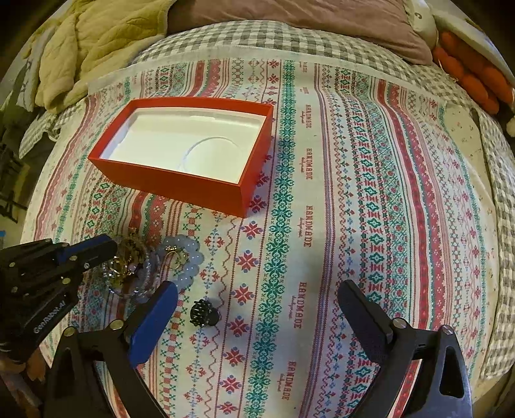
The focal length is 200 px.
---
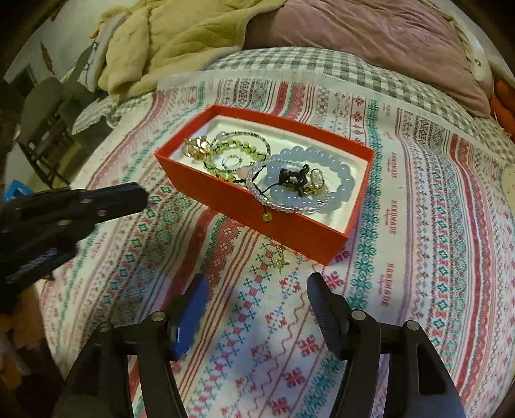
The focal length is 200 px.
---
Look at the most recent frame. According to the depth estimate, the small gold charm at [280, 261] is 15.6 cm from the camera.
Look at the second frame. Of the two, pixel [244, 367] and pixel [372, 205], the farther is pixel [372, 205].
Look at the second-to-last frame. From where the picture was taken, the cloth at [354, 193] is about 17.7 cm away.
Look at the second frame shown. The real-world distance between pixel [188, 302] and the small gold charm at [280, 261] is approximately 8.7 cm.
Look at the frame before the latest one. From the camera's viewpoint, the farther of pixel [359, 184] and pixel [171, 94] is pixel [171, 94].
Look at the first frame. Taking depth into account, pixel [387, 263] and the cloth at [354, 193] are 7.5 cm apart.
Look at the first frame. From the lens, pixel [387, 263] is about 15.3 cm away.
